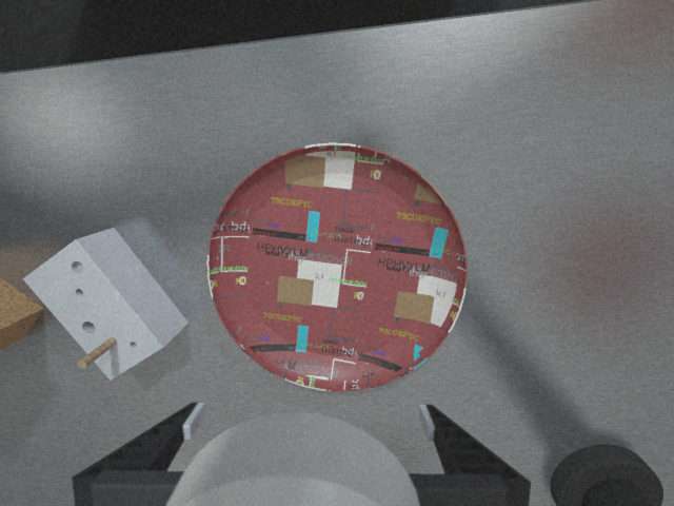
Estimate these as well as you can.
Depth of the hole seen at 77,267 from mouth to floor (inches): 0.2
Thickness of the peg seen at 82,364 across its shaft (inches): 0.3
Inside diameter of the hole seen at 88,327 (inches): 0.4
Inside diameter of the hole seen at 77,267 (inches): 0.4
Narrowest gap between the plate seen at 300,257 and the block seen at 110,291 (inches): 1.7
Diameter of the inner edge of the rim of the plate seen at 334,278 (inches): 8.0
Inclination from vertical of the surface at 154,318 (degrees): 0
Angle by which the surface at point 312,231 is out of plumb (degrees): 90
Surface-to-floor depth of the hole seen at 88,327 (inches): 0.4
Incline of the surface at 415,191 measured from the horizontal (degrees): 34
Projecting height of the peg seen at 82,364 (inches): 1.4
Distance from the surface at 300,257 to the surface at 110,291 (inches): 5.9
